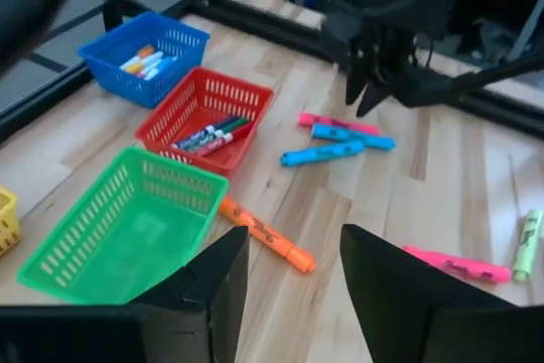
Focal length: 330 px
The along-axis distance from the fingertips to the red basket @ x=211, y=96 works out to 36.9cm.
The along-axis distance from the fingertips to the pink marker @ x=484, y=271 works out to 20.2cm.
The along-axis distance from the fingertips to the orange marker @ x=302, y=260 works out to 18.5cm.
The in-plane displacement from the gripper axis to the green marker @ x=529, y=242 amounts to 30.3cm to the right and 14.2cm down.
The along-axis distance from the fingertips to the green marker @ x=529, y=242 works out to 24.5cm.
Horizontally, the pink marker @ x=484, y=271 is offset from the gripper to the right.
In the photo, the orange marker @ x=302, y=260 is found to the right of the gripper.
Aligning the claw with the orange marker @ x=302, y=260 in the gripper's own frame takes 2.4cm to the right and 12.7cm down.
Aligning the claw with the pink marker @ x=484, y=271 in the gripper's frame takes 22.4cm to the right and 15.3cm down.
